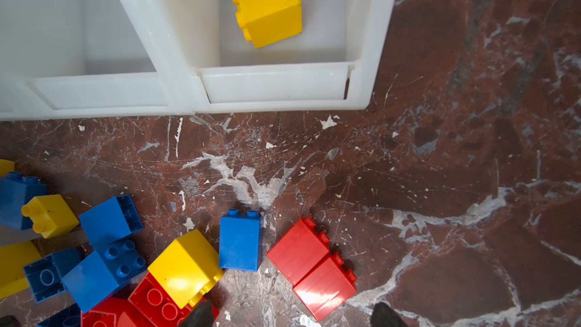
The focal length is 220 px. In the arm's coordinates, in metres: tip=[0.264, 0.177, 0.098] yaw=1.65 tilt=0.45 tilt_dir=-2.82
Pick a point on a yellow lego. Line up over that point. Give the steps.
Yellow lego: at (269, 5)
Spot straight below the gripper: (303, 252)
Error right in the image ≈ -0.021 m
Error up in the image ≈ 0.154 m
Image right, in the arm's axes = (cos(yaw), sin(yaw)) = (cos(1.65), sin(1.65)) = (-0.079, 0.997)
Image up, in the arm's axes = (-sin(yaw), cos(yaw)) = (-0.997, -0.079)
Move = error right * image right + error up * image up = -0.021 * (-0.079, 0.997) + 0.154 * (-0.997, -0.079) = (-0.152, -0.033) m
New position = tip + move = (0.264, 0.177) + (-0.152, -0.033) = (0.112, 0.144) m
Distance to move = sqrt((-0.152)^2 + (-0.033)^2) = 0.156 m
Lined up already (within 0.02 m)? 0.156 >= 0.02, so no
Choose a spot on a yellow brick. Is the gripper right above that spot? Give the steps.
Yellow brick: at (47, 210)
Spot straight below the gripper: (303, 252)
Error right in the image ≈ -0.219 m
Error up in the image ≈ 0.025 m
Image right, in the arm's axes = (cos(yaw), sin(yaw)) = (cos(1.65), sin(1.65)) = (-0.079, 0.997)
Image up, in the arm's axes = (-sin(yaw), cos(yaw)) = (-0.997, -0.079)
Move = error right * image right + error up * image up = -0.219 * (-0.079, 0.997) + 0.025 * (-0.997, -0.079) = (-0.008, -0.220) m
New position = tip + move = (0.264, 0.177) + (-0.008, -0.220) = (0.256, -0.043) m
Distance to move = sqrt((-0.008)^2 + (-0.220)^2) = 0.220 m
Lined up (within 0.02 m)? 0.220 >= 0.02, so no
